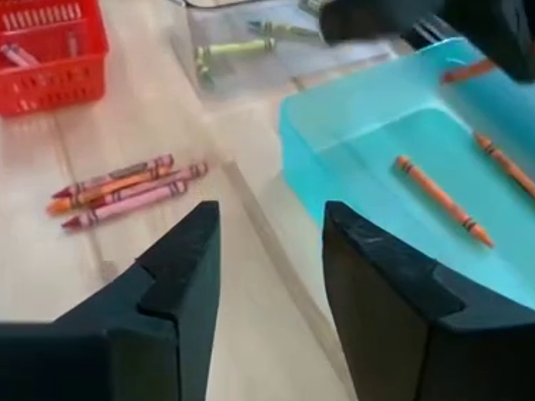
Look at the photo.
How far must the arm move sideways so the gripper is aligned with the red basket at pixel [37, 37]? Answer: 20.9 cm to the left
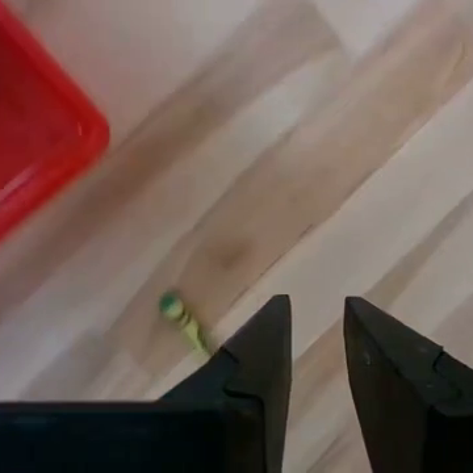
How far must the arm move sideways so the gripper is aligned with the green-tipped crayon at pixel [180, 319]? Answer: 5.7 cm to the left
